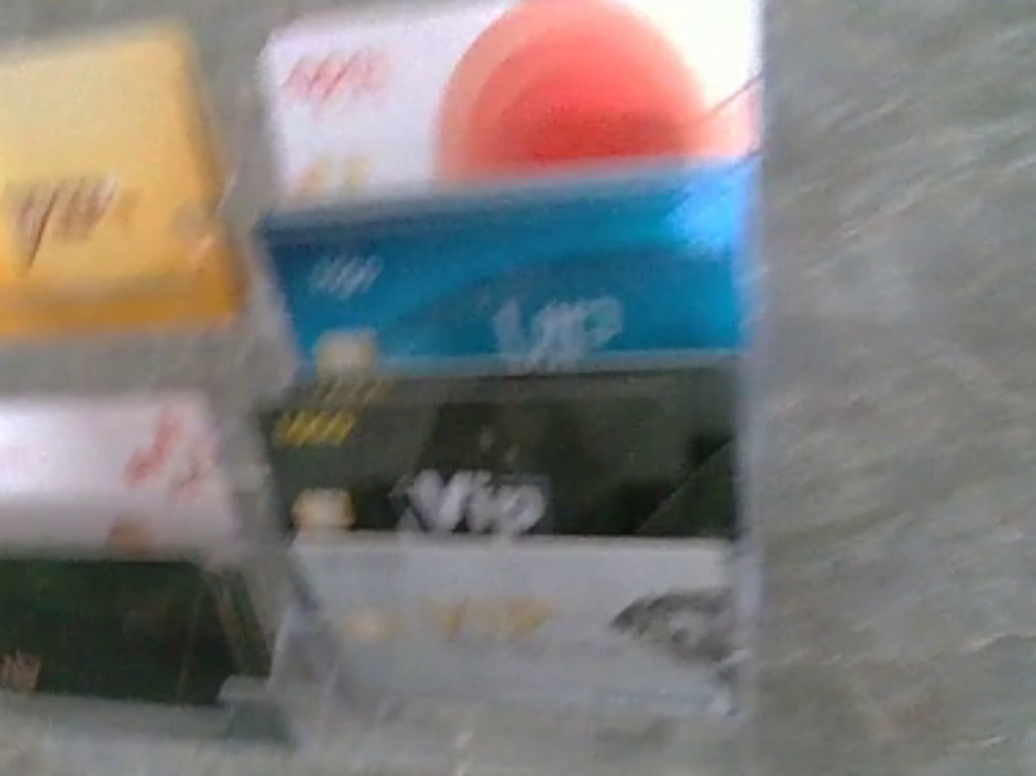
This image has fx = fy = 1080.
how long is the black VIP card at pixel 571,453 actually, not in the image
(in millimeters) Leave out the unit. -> 92
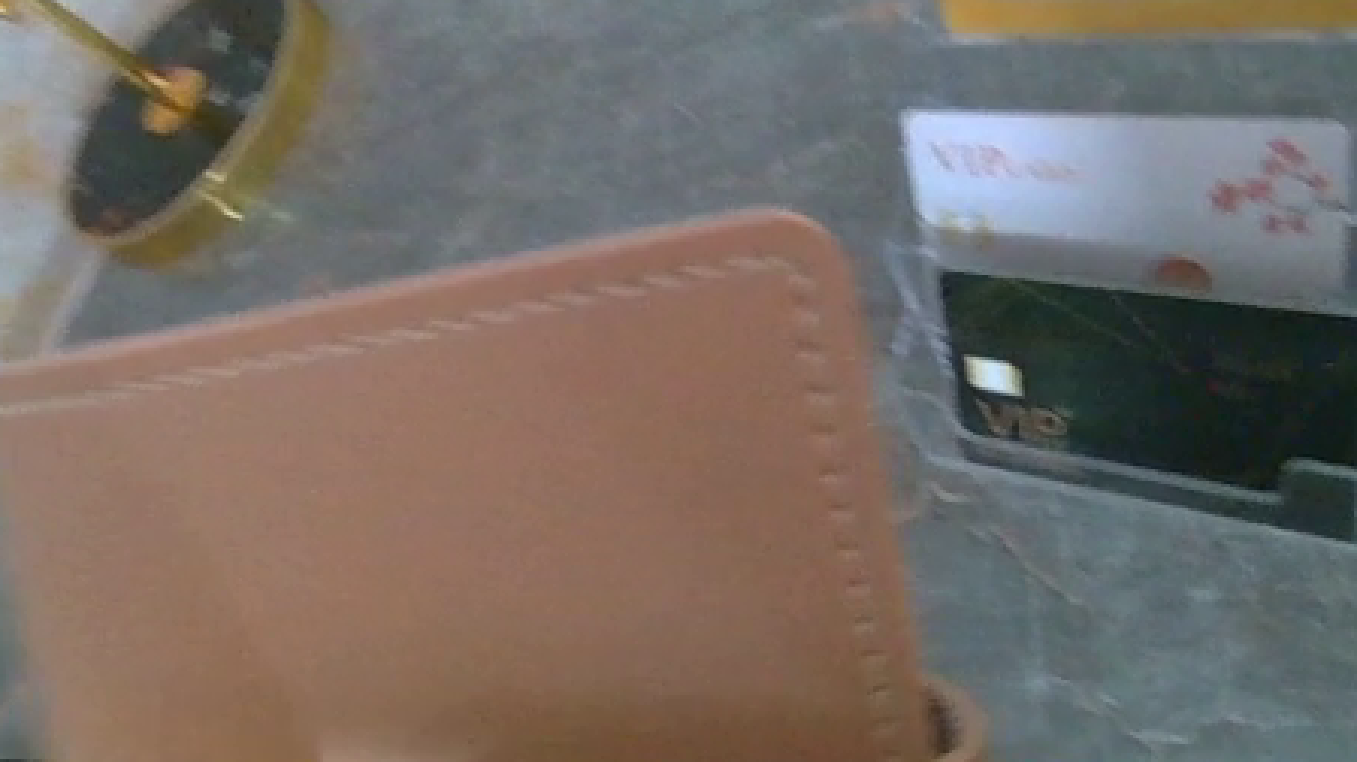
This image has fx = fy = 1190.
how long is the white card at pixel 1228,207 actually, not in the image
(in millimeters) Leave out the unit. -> 84
